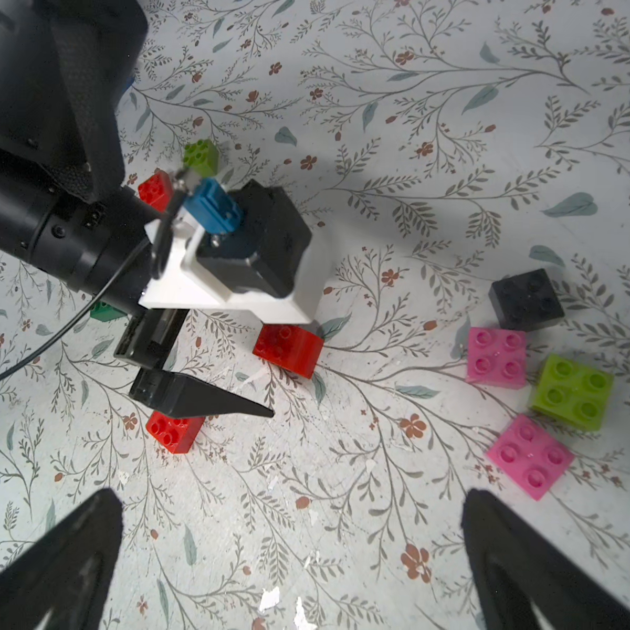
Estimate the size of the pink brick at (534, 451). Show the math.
Physical size ≈ 3.2 cm
Opposite edges: (510, 478), (550, 434)
Size in the image = √((550 - 510)² + (478 - 434)²) = 59 px
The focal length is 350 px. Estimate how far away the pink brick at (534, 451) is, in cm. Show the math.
Depth = focal length · physical size / size in the image = 350 · 3.2 / 59 = 19.0 cm
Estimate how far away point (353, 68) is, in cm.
36.5
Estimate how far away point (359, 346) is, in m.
0.274
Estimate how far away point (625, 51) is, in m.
0.268
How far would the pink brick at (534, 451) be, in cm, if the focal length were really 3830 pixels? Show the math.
Depth = focal length · physical size / size in the image = 3830 · 3.2 / 59 = 207.7 cm
